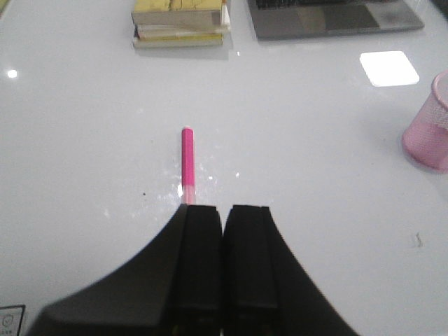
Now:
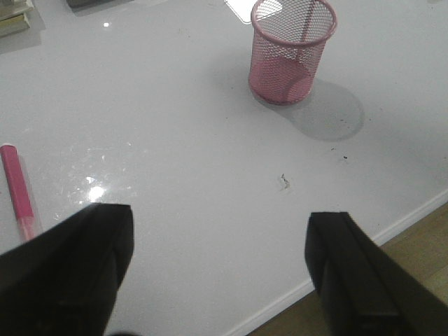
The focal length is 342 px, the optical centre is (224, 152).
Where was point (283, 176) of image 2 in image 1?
[417, 235]
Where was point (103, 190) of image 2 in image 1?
[248, 187]
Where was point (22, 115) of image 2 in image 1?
[201, 109]
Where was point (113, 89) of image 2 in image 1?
[275, 110]
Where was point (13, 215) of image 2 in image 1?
[176, 181]
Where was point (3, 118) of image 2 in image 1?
[186, 107]
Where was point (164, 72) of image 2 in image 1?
[322, 108]
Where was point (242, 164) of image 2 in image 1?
[377, 210]
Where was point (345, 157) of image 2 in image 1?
out of view
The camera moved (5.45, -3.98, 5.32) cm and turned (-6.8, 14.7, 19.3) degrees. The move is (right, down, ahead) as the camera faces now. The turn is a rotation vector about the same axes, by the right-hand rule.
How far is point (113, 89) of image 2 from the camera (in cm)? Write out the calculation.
Match in image 1: (275, 110)
Lens distortion: small
Without the rotation = (275, 110) rotated by (6.8, -14.7, -19.3) degrees = (164, 68)
Disparity in x = 164 − 113 = 51 px
Pixels from centre = 164 − 224 = -60 px
Depth = (focal length × move right − pixels from centre × move ahead) ÷ disparity = (342 × 5.45 − (-60) × 5.32) ÷ 51 = (1863.9 − (-319.2)) ÷ 51 = 2183.1 ÷ 51 = 42.8 cm
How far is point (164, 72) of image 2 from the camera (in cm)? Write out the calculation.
Match in image 1: (322, 108)
Lens distortion: small
Without the rotation = (322, 108) rotated by (6.8, -14.7, -19.3) degrees = (208, 53)
Disparity in x = 208 − 164 = 44 px
Pixels from centre = 208 − 224 = -16 px
Depth = (focal length × move right − pixels from centre × move ahead) ÷ disparity = (342 × 5.45 − (-16) × 5.32) ÷ 44 = (1863.9 − (-85.12)) ÷ 44 = 1949.02 ÷ 44 = 44.3 cm
